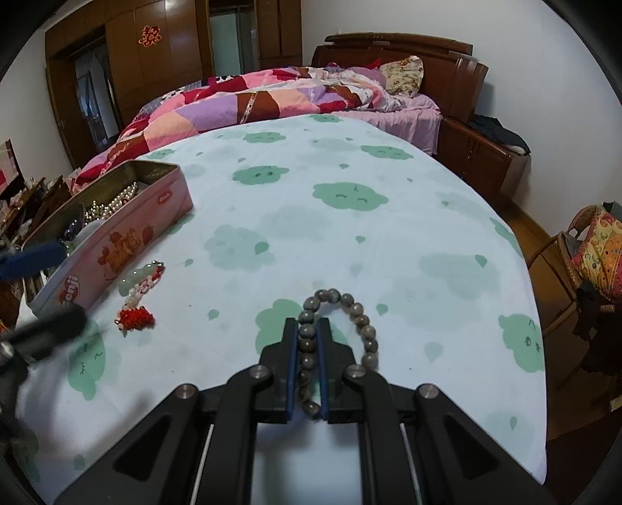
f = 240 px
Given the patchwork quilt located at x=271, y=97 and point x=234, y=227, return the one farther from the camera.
patchwork quilt located at x=271, y=97
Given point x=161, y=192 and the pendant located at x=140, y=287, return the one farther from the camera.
point x=161, y=192
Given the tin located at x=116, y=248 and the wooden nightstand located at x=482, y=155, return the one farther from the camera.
wooden nightstand
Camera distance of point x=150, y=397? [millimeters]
101
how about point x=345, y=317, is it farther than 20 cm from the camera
No
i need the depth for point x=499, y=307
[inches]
4.7
